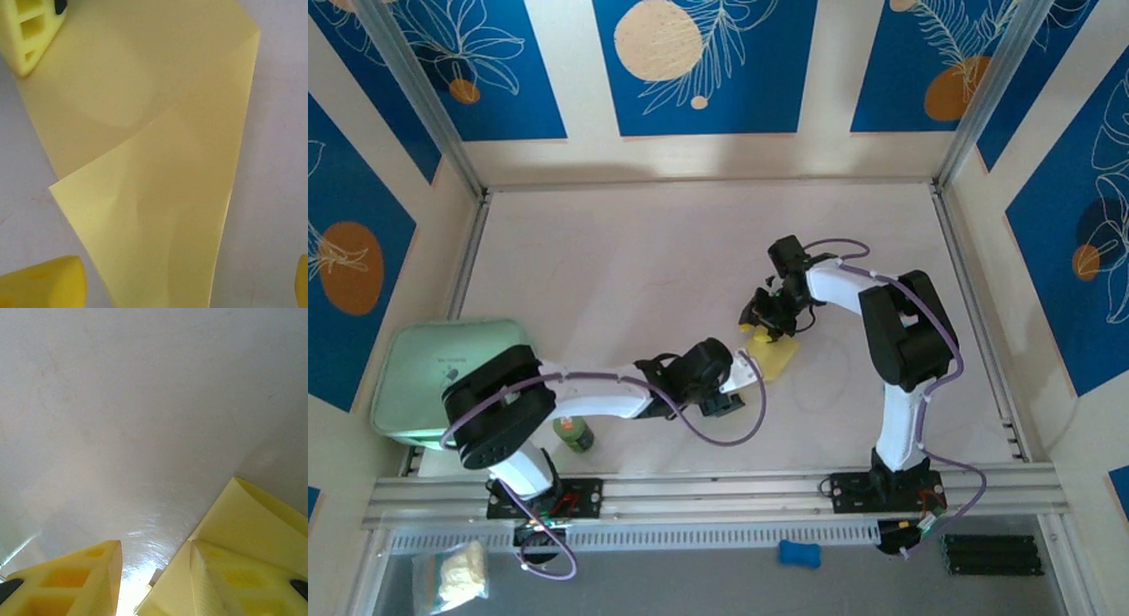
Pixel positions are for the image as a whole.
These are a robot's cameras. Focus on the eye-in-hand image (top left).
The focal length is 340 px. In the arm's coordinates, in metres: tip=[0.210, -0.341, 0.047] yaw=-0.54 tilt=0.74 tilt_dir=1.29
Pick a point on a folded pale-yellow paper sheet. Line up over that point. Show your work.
Folded pale-yellow paper sheet: at (166, 156)
Going straight down, the gripper lands at: (208, 265)
Offset right in the image ≈ -0.015 m
Offset up in the image ≈ 0.041 m
Image right, in the arm's axes = (cos(yaw), sin(yaw)) = (cos(-0.54), sin(-0.54)) = (0.858, -0.514)
Image up, in the arm's axes = (-sin(yaw), cos(yaw)) = (0.514, 0.858)
Move = offset right × image right + offset up × image up = -0.015 × (0.858, -0.514) + 0.041 × (0.514, 0.858) = (0.008, 0.043) m
New position = tip + move = (0.210, -0.341) + (0.008, 0.043) = (0.218, -0.298) m
Distance to move = √(0.008² + 0.043²) = 0.044 m
Already lined up (within 0.02 m)? 0.044 ≥ 0.02, so no
